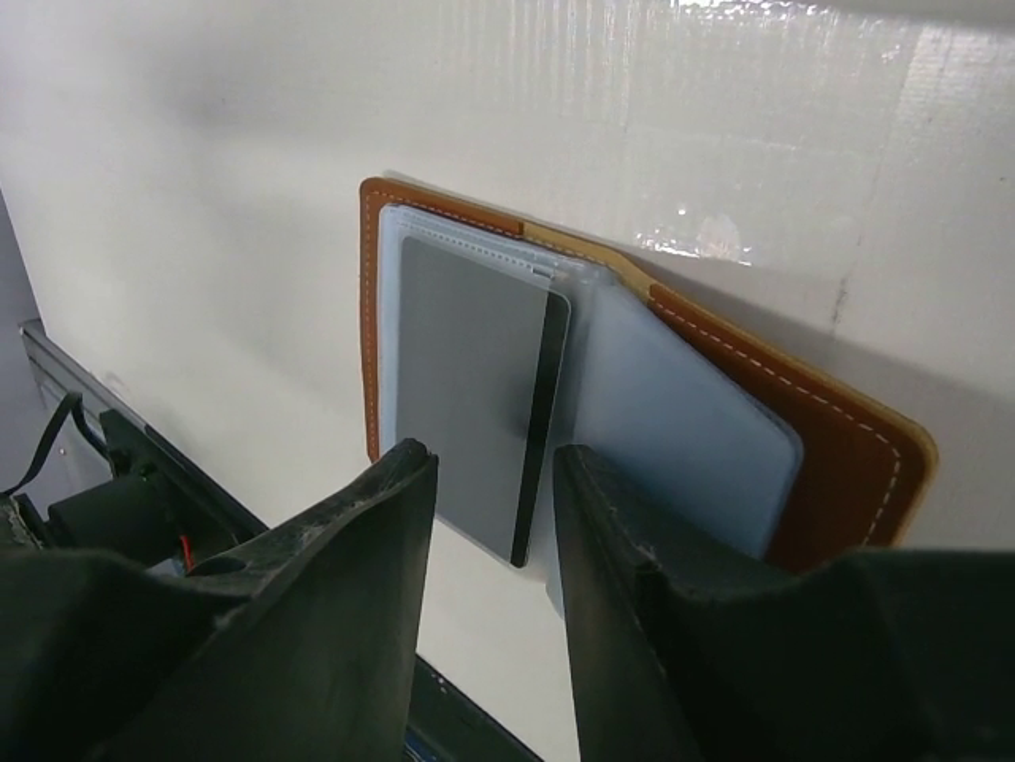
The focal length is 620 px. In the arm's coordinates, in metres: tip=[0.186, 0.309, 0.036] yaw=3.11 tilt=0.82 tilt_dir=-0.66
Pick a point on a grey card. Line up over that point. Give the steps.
Grey card: at (470, 389)
Where the gripper would land: (534, 429)
Offset right in the picture: about -0.022 m
Offset up in the picture: about 0.004 m
Picture right, in the arm's axes = (cos(yaw), sin(yaw)) = (cos(3.11), sin(3.11)) = (-1.000, 0.032)
Picture up, in the arm's axes = (-sin(yaw), cos(yaw)) = (-0.032, -1.000)
Move = offset right * picture right + offset up * picture up = -0.022 * (-1.000, 0.032) + 0.004 * (-0.032, -1.000) = (0.022, -0.005) m
Target = tip + move = (0.186, 0.309) + (0.022, -0.005) = (0.208, 0.304) m
Distance to move = sqrt(0.022^2 + (-0.005)^2) = 0.023 m
Already lined up (within 0.02 m)? 0.023 >= 0.02, so no
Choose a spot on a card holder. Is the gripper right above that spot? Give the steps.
Card holder: at (849, 461)
Where the gripper would land: (534, 429)
Offset right in the picture: about 0.070 m
Offset up in the picture: about 0.019 m (as if seen from straight overhead; perspective puts the point's pixel below the landing spot)
Picture right, in the arm's axes = (cos(yaw), sin(yaw)) = (cos(3.11), sin(3.11)) = (-1.000, 0.032)
Picture up, in the arm's axes = (-sin(yaw), cos(yaw)) = (-0.032, -1.000)
Move = offset right * picture right + offset up * picture up = 0.070 * (-1.000, 0.032) + 0.019 * (-0.032, -1.000) = (-0.071, -0.017) m
Target = tip + move = (0.186, 0.309) + (-0.071, -0.017) = (0.115, 0.292) m
Distance to move = sqrt((-0.071)^2 + (-0.017)^2) = 0.073 m
Lined up (within 0.02 m)? 0.073 >= 0.02, so no
